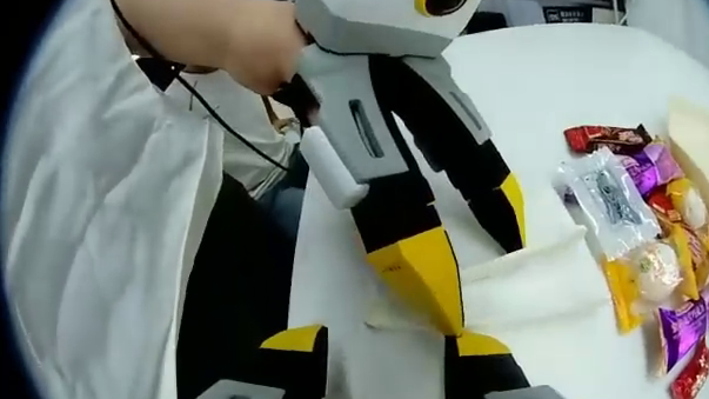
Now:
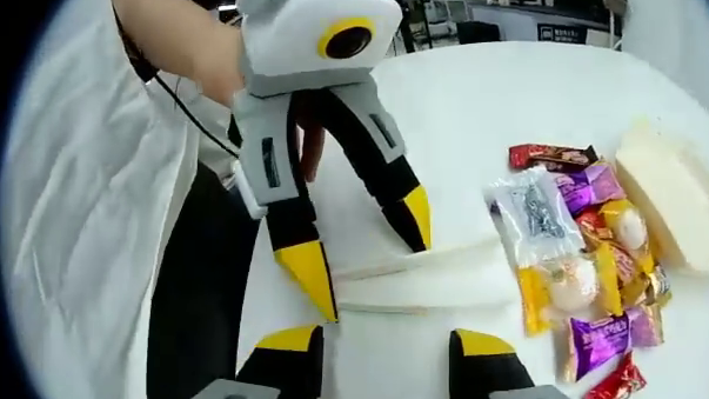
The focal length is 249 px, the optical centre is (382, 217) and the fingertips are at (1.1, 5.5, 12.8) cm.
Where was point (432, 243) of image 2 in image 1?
[526, 237]
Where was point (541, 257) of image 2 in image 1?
[625, 246]
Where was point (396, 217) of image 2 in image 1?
[487, 210]
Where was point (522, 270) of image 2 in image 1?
[609, 262]
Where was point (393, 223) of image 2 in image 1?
[482, 218]
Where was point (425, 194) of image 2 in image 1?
[516, 182]
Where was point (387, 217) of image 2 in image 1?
[475, 212]
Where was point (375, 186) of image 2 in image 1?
[460, 177]
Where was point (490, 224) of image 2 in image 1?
[567, 214]
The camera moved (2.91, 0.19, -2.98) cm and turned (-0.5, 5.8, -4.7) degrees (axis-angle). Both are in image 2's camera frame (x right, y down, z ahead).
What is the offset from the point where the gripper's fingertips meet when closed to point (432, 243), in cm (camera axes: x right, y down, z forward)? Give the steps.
In image 1: (526, 237)
Lens distortion: too large to triangulate
Depth ≈ 17.9 cm
Right of the camera = (x − centre x) × depth ÷ focal length = (432 − 382) × 17.9 ÷ 249 = 3.6 cm
Down from the camera = (y − centre y) × depth ÷ focal length = (243 − 217) × 17.9 ÷ 249 = 1.9 cm
Offset = (right, down, depth) − fingertips = (3.6, 1.9, 17.9) − (1.1, 5.5, 12.8) = (2.5, -3.6, 5.1) cm
Between the fingers? no
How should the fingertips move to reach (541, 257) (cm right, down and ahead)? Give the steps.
In image 1: (625, 246)
Lens distortion: too large to triangulate
Depth ≈ 13.7 cm
Right of the camera ≈ 10.4 cm
Down from the camera ≈ 2.6 cm
Offset = (right, down, depth) − fingertips = (10.4, 2.6, 13.7) − (1.1, 5.5, 12.8) = (9.3, -2.9, 0.9) cm
Between the fingers? no
